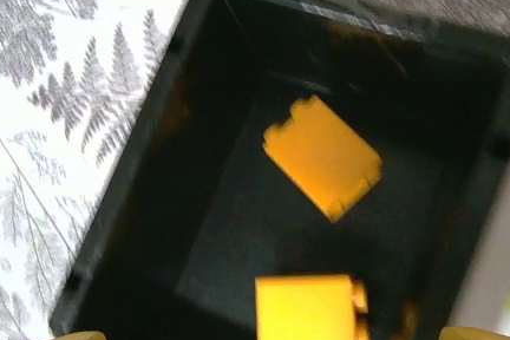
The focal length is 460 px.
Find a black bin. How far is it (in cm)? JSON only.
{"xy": [197, 217], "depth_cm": 22.2}
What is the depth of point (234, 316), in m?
0.219
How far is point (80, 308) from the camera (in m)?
0.156
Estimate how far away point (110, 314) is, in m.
0.176
